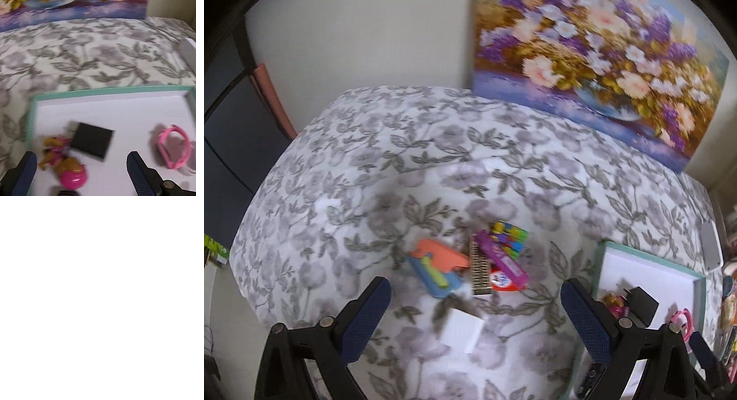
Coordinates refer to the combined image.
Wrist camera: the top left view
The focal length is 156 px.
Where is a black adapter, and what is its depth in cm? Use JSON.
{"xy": [92, 142], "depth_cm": 19.5}
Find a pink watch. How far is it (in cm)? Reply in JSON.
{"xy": [173, 149], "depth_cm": 20.7}
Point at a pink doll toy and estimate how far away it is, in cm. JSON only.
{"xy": [66, 162], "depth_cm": 17.7}
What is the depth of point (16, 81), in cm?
28.8
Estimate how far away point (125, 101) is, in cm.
25.1
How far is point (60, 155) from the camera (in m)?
0.191
